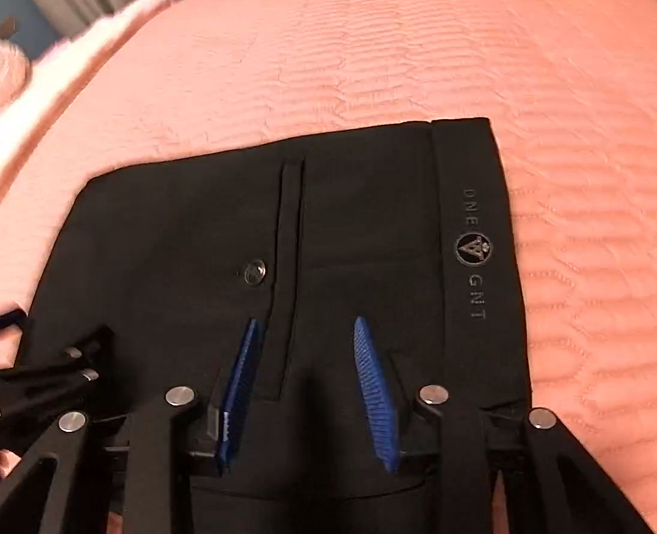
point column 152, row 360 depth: 20 centimetres
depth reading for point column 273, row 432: 17 centimetres
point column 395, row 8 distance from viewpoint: 39 centimetres
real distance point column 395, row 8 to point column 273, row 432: 48 centimetres
